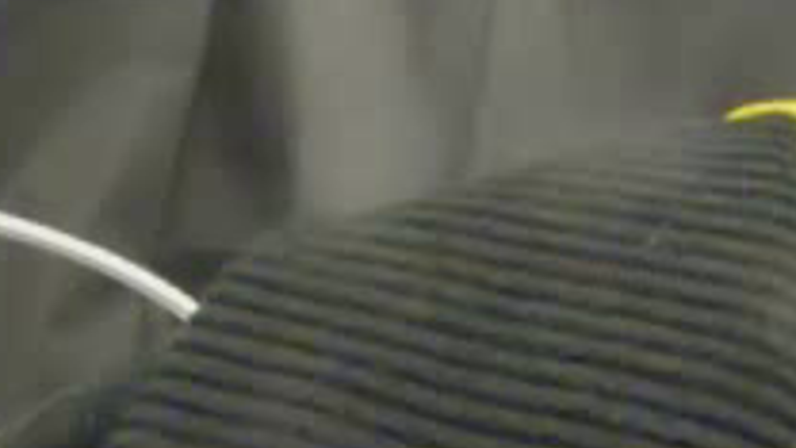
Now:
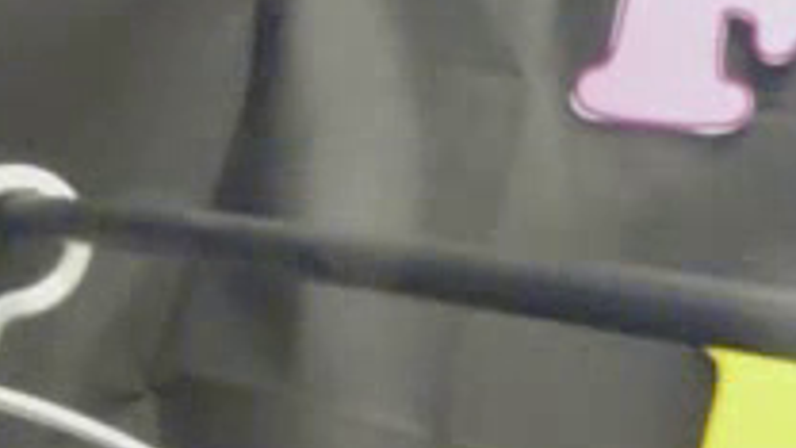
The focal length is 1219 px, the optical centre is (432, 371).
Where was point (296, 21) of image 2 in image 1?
out of view
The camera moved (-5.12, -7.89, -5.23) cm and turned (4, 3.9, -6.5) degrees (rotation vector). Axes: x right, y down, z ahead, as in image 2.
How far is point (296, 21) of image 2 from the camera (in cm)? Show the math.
In image 1: out of view, so can't triangulate
Depth ≈ 125.5 cm
